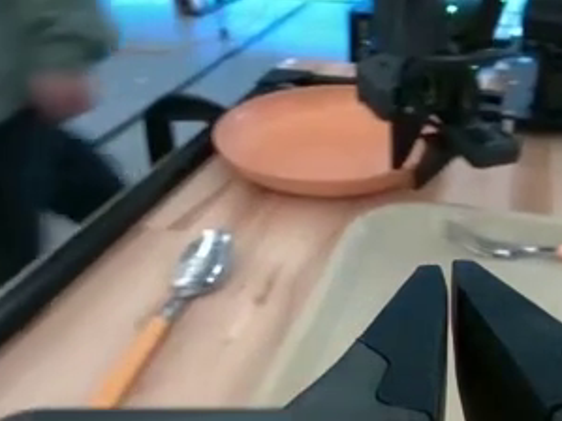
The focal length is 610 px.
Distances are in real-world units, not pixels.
What distance separates pixel (121, 108) from pixel (100, 260)?
=> 2.80 metres
I wonder if pixel (322, 14) is further away from the camera than pixel (121, 108). Yes or no?
=> yes
Camera-to-pixel (207, 177) range?
=> 0.64 metres
Camera-to-pixel (258, 23) range?
=> 4.43 metres
Need the camera-distance difference: pixel (316, 6) minus pixel (100, 260).
=> 4.32 metres
How far away does pixel (51, 346) sit from the point where this was shot?
=> 0.44 metres
